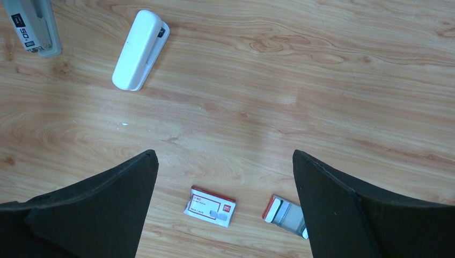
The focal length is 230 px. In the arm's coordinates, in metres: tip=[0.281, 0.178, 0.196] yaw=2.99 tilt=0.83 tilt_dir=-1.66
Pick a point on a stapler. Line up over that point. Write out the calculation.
Stapler: at (149, 31)
Spot straight below the gripper: (231, 134)
Offset right in the image ≈ -0.097 m
Offset up in the image ≈ 0.129 m
Image right, in the arm's axes = (cos(yaw), sin(yaw)) = (cos(2.99), sin(2.99)) = (-0.989, 0.151)
Image up, in the arm's axes = (-sin(yaw), cos(yaw)) = (-0.151, -0.989)
Move = offset right × image right + offset up × image up = -0.097 × (-0.989, 0.151) + 0.129 × (-0.151, -0.989) = (0.076, -0.142) m
New position = tip + move = (0.281, 0.178) + (0.076, -0.142) = (0.357, 0.036) m
Length of the move = √(0.076² + (-0.142)²) = 0.161 m
Lined up before moving (within 0.02 m)? 0.161 ≥ 0.02, so no
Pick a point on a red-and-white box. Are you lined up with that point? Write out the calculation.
Red-and-white box: at (211, 207)
Spot straight below the gripper: (231, 134)
Offset right in the image ≈ -0.029 m
Offset up in the image ≈ -0.104 m
Image right, in the arm's axes = (cos(yaw), sin(yaw)) = (cos(2.99), sin(2.99)) = (-0.989, 0.151)
Image up, in the arm's axes = (-sin(yaw), cos(yaw)) = (-0.151, -0.989)
Move = offset right × image right + offset up × image up = -0.029 × (-0.989, 0.151) + (-0.104) × (-0.151, -0.989) = (0.044, 0.098) m
New position = tip + move = (0.281, 0.178) + (0.044, 0.098) = (0.325, 0.276) m
Length of the move = √(0.044² + 0.098²) = 0.107 m
Lined up (within 0.02 m)? 0.107 ≥ 0.02, so no
